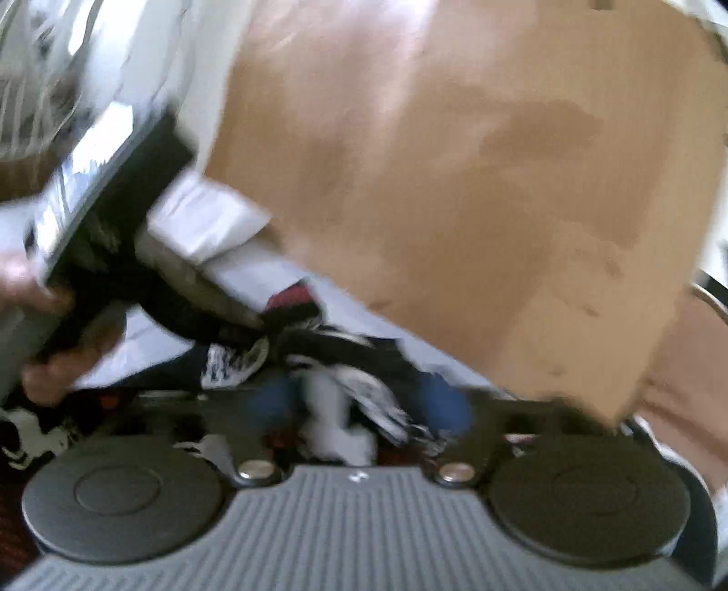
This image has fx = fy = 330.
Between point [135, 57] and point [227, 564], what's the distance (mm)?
Between point [135, 57] and point [227, 564], the distance is 799 mm.
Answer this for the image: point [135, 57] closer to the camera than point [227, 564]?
no
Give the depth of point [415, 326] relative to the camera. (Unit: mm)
Measured from the camera, point [415, 326] is 412 mm away.
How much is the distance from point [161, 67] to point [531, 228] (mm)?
In the real scene, point [161, 67] and point [531, 228] are separated by 753 mm, point to point.
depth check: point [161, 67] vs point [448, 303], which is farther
Of point [161, 67] and point [448, 303], the more remote from the camera is point [161, 67].
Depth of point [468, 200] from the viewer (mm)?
From the viewpoint of this photo, point [468, 200] is 346 mm away.
